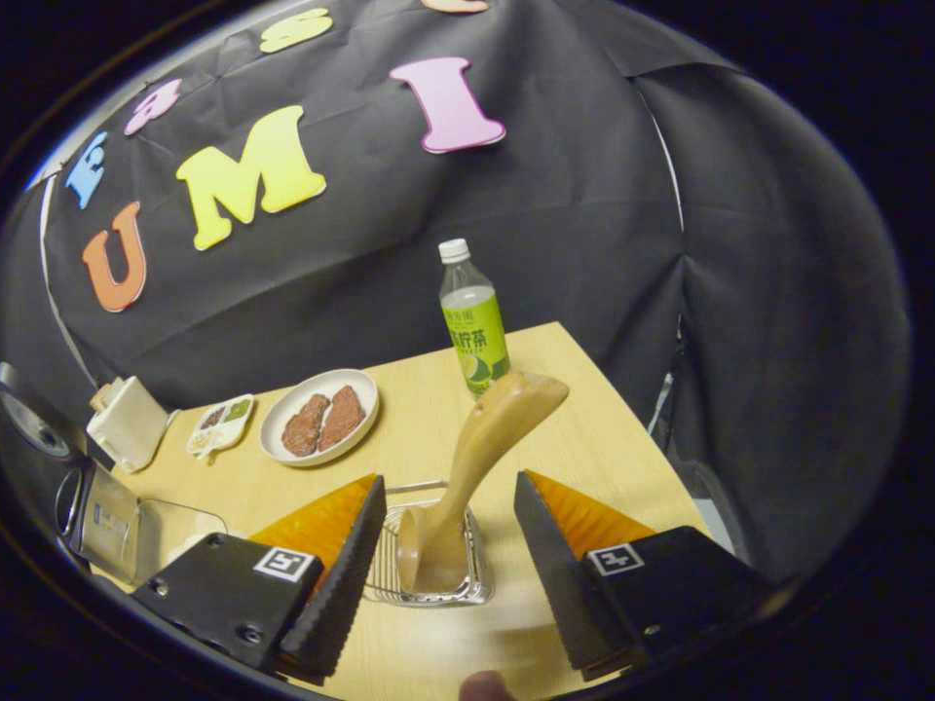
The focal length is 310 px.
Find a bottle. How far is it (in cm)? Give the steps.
Pixel: (473, 326)
Edge pixels: (446, 323), (498, 310)
Apparent span = √((498 − 446)² + (323 − 310)²) = 54 px
Physical span ≈ 5.8 cm
Depth = focal length × physical span / apparent span = 310 × 5.8 / 54 = 33.3 cm
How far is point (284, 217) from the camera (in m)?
0.54
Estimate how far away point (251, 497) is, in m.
0.33
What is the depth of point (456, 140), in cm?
47.4
